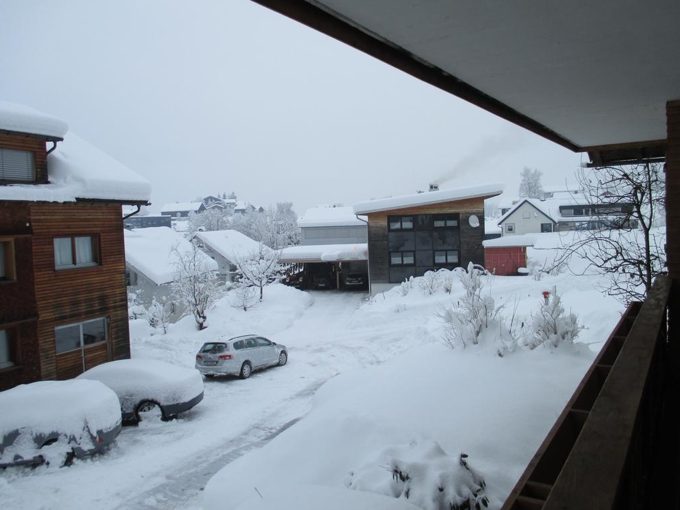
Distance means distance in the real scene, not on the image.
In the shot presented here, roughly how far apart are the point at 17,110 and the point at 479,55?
15802 mm

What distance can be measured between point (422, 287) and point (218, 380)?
12.5 m

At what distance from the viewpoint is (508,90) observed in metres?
4.58

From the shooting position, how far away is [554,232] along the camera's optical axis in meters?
48.5

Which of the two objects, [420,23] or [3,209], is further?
[3,209]

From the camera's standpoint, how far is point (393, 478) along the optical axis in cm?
420

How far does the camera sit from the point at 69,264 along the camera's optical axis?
53.5ft

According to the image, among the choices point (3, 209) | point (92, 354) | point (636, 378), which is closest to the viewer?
point (636, 378)

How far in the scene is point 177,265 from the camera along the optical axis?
28159 millimetres

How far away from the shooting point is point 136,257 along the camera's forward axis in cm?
2975

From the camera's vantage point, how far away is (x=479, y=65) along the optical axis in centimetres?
377

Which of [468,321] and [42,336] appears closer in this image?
[468,321]

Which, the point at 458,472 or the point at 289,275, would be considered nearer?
the point at 458,472

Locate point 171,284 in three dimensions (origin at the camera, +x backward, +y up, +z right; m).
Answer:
(-28.41, -1.70, -9.61)

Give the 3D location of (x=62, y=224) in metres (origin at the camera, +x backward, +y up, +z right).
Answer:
(-15.90, 0.97, -8.83)

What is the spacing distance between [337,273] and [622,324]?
105ft

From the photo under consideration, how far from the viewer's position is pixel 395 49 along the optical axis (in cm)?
330

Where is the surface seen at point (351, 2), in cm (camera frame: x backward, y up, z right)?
(-251, 127, 6)

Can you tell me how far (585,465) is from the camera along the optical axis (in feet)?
4.82

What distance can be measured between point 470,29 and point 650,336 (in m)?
2.17

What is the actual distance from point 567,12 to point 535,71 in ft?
3.94

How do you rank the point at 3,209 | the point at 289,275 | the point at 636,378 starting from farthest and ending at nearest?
the point at 289,275 → the point at 3,209 → the point at 636,378

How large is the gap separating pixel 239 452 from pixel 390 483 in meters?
7.03
